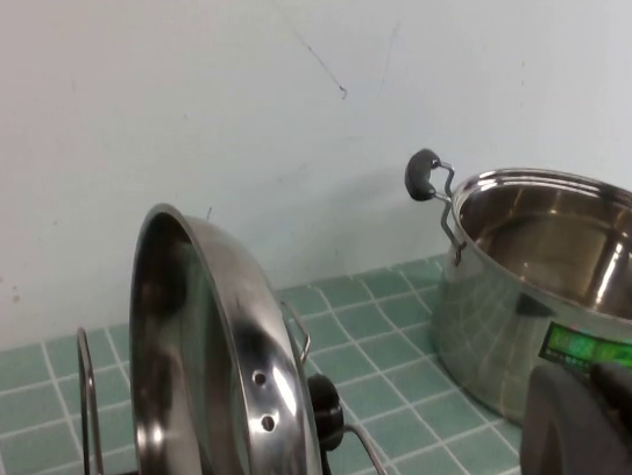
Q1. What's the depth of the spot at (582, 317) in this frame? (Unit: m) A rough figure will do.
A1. 0.48 metres

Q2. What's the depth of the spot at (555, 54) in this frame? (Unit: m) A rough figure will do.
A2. 0.65 metres

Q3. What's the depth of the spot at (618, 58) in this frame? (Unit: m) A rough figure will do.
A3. 0.70 metres

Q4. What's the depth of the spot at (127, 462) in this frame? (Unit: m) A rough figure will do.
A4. 0.50 metres

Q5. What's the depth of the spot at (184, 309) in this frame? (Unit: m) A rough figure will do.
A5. 0.37 metres

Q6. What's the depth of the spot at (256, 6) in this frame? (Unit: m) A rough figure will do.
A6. 0.49 metres

